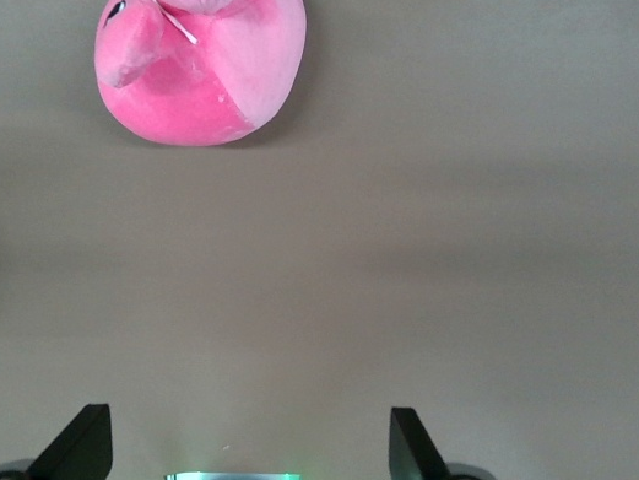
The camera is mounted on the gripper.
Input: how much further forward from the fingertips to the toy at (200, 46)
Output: Still 0.186 m.
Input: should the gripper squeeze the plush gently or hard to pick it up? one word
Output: gently
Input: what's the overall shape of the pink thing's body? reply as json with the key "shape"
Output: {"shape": "round"}
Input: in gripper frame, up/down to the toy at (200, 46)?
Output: 0.178 m up in the tool frame.
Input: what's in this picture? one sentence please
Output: a pink plush toy sits near the top of a plain greyish surface, with two dark gripper fingers and a bit of something shiny and greenish at the bottom edge.
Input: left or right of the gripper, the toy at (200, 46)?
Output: Hmm, left.
